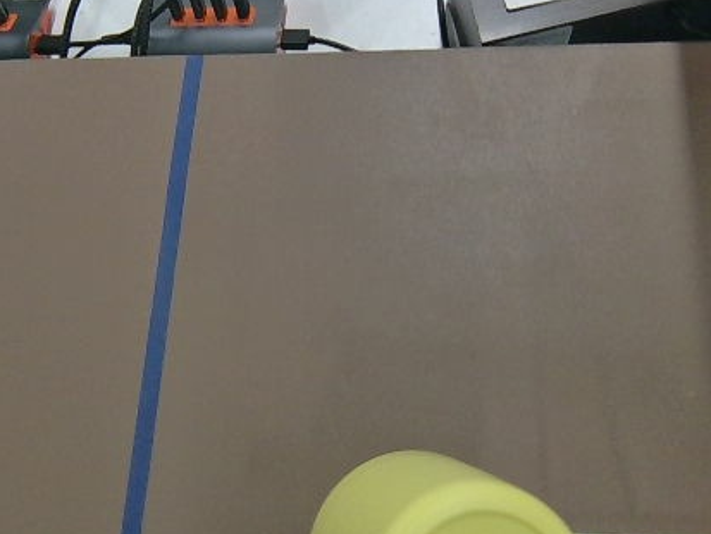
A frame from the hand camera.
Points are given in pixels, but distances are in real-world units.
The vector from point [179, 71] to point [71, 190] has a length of 8.8 centimeters.
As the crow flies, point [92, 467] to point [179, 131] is 17.8 centimeters.
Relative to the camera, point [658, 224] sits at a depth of 38.4 centimeters.
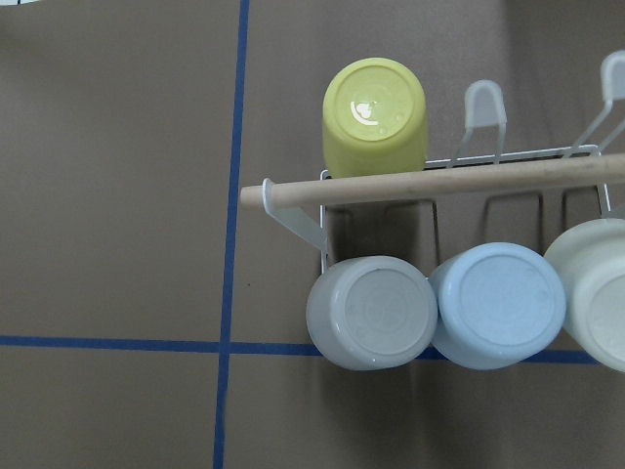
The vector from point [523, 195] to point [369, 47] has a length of 20.0 centimeters.
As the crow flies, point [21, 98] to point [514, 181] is 54.6 centimeters.
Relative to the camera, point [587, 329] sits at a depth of 21.0 centimeters.
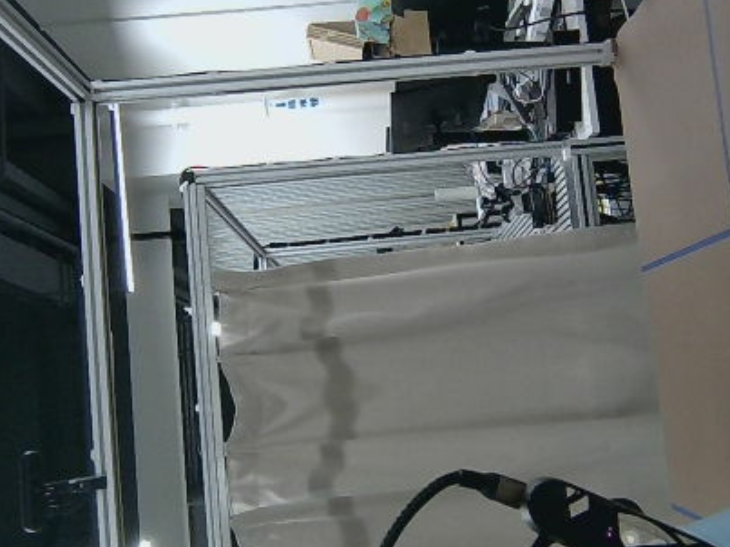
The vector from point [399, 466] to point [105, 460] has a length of 78.6 centimeters.
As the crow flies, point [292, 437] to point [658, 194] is 107.7 centimeters.
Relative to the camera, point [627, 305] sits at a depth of 197.3 centimeters.
